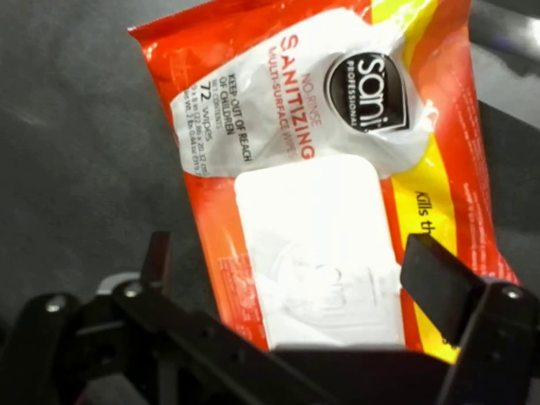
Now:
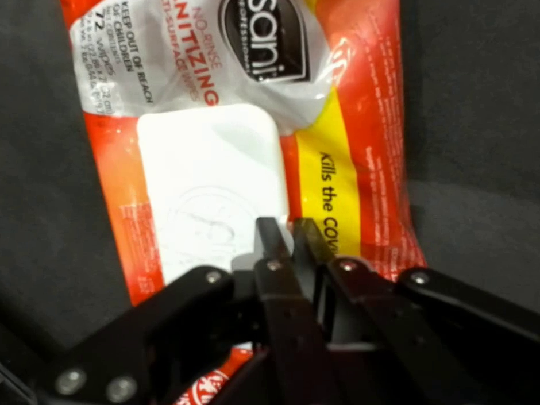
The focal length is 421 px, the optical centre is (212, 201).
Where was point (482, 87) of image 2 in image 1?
hidden
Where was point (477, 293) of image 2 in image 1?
on the gripper
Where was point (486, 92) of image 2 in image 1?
hidden
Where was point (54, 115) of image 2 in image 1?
[71, 189]
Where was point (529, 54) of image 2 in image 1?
hidden
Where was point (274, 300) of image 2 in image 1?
on the gripper
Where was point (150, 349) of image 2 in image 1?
on the gripper
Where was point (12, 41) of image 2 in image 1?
[38, 129]
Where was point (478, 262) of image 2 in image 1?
hidden
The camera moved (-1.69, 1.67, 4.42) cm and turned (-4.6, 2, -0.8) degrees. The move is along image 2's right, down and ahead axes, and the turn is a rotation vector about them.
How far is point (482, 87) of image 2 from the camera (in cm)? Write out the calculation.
In image 1: hidden, so can't triangulate
Depth ≈ 17.2 cm
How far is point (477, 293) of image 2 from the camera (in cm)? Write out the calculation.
In image 1: it moves with the camera, so can't triangulate
Depth ≈ 11.3 cm
